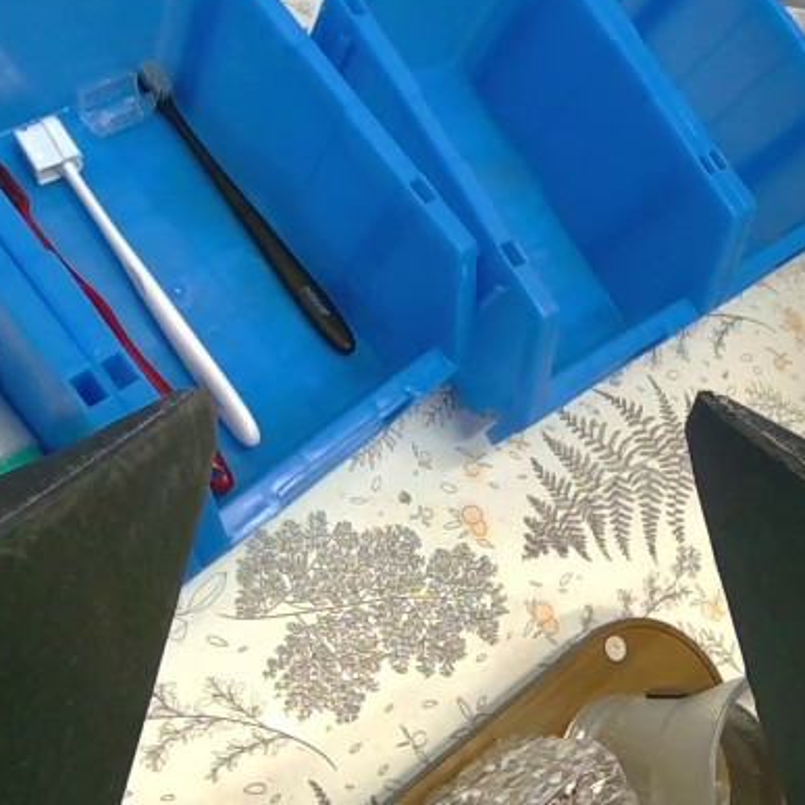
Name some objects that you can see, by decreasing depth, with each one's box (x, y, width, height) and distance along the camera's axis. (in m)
black toothbrush: [137, 62, 219, 292], 0.411 m
brown tray: [393, 618, 329, 187], 0.390 m
white toothbrush: [17, 116, 243, 331], 0.377 m
clear glass cup: [566, 678, 218, 127], 0.280 m

